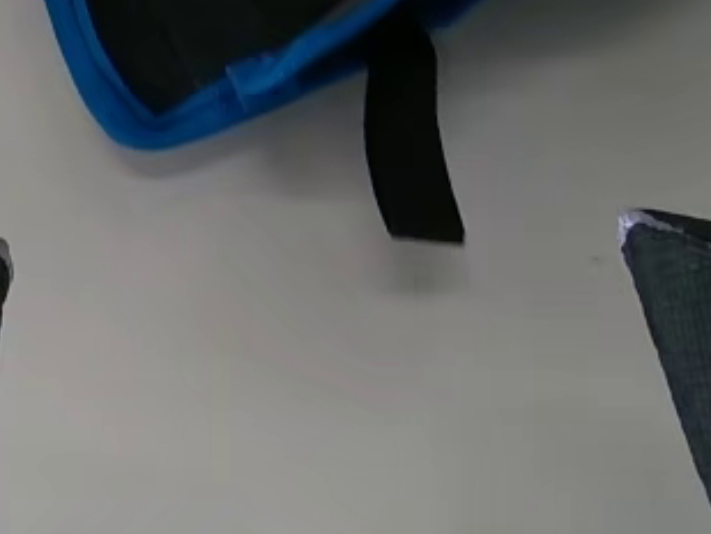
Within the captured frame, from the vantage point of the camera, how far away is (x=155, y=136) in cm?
19.7

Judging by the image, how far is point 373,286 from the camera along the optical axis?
0.591 ft

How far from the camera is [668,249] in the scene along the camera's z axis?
98mm

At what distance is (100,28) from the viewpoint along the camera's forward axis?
0.218m

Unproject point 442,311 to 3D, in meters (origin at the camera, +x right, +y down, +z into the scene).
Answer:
(0.016, 0.008, 0.174)

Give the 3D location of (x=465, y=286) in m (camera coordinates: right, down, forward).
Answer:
(0.020, 0.003, 0.175)

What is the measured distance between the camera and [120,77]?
207 mm

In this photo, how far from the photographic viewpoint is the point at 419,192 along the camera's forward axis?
0.581ft

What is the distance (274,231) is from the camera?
192 mm

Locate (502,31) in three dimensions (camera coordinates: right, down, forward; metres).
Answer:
(0.032, -0.052, 0.201)

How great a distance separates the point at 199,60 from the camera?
202 mm

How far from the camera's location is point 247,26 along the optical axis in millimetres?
202
